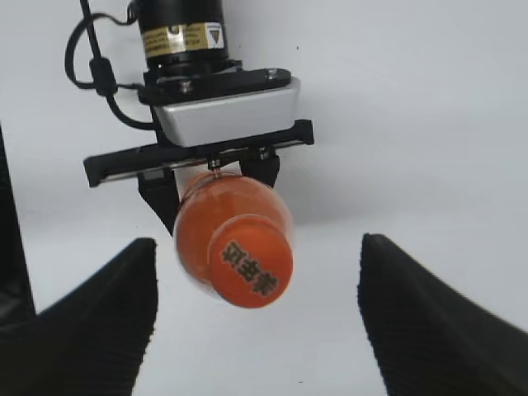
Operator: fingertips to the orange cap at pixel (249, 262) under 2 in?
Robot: Yes
